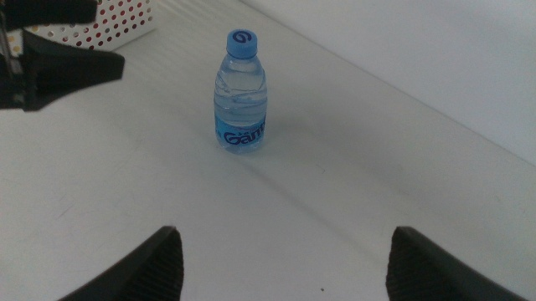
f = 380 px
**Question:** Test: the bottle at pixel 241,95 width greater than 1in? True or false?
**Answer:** true

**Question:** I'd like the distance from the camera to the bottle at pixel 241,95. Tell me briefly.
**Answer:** The range from the camera to the bottle at pixel 241,95 is 42.2cm.

